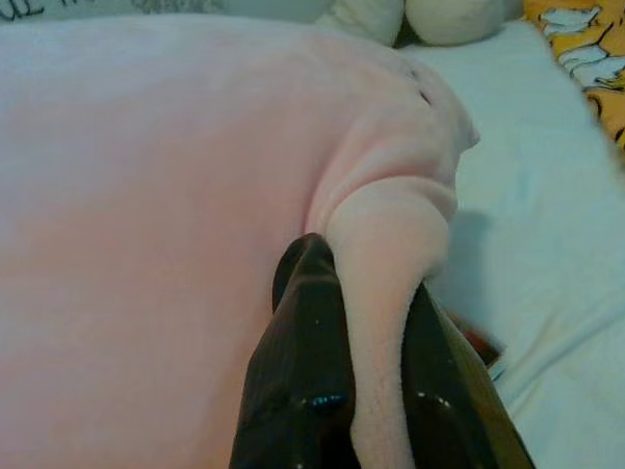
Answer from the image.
Q1. What's the extra depth of the spot at (x=486, y=255) beyond the spot at (x=312, y=186) in inches? A rough figure will do.
A1. About 9 inches

Q2. From this vantage point, how far off is the spot at (x=321, y=140) in inches? A rough figure will do.
A2. About 5 inches

Q3. Going by depth from the camera, is the spot at (x=167, y=191) the nearer one relative to the spot at (x=382, y=208)? (yes/no)
A3. No

Q4. I need to know which is nearer the camera, the spot at (x=316, y=227) or the spot at (x=608, y=384).
A4. The spot at (x=316, y=227)

